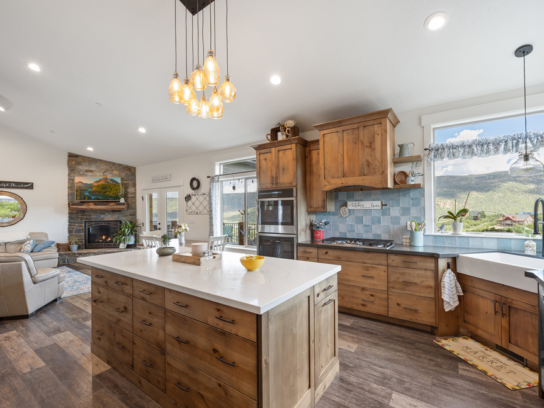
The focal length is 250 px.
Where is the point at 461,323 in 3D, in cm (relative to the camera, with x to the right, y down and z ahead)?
(195, 123, 257)

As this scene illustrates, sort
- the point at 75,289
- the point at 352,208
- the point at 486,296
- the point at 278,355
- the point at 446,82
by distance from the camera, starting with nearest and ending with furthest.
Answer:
the point at 278,355, the point at 486,296, the point at 446,82, the point at 352,208, the point at 75,289

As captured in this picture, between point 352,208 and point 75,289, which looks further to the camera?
point 75,289

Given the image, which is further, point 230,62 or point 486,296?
point 230,62

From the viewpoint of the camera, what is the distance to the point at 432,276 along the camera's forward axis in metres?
2.58

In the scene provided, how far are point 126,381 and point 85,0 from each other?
349cm

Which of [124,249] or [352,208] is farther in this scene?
[124,249]

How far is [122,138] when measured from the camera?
5.80m

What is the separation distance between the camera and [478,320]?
2.38 metres

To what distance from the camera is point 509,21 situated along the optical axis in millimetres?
2036

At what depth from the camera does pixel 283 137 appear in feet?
12.7

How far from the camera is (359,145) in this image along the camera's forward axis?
10.4ft

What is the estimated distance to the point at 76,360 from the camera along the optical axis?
2.24m

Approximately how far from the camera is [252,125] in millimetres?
4290

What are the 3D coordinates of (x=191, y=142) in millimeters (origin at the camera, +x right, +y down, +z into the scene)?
(-1676, -1282, 5383)

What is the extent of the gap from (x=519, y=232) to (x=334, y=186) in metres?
2.04

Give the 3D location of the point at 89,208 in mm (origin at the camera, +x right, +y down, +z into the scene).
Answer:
(-5222, 144, 7381)

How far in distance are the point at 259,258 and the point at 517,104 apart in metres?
3.15

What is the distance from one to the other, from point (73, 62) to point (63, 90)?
1039mm

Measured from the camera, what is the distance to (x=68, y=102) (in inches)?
180

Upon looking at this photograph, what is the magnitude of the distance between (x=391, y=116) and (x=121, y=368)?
3708mm

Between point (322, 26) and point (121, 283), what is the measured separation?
281cm

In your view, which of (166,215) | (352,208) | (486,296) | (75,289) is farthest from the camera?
(166,215)
